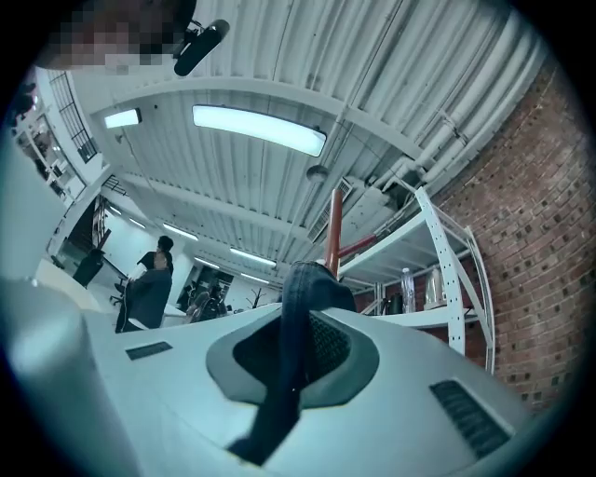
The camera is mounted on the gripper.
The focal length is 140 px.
Input: Quick one: the surface at (213, 221) or the surface at (245, 125), which is farther out from the camera?
Output: surface at (213, 221)
Input: Let me know the depth of the surface at (219, 235). (Unit: metres)
Output: 3.70
Input: Which is farther from the spot the photo was taken from, the surface at (304, 252) or the surface at (374, 307)?
Output: surface at (304, 252)
Input: Looking at this photo, what's the depth of the surface at (201, 180)? (Unit: metres)
Output: 2.03
Input: What depth does the camera see the surface at (416, 185) at? (Unit: metres)
Output: 1.13
Input: Measure the surface at (374, 307) to the surface at (201, 180), straight line. (Unit: metres)
Output: 3.05
Input: Say how far the surface at (219, 235) is from the surface at (213, 221). (Unit: metres)
Output: 0.73
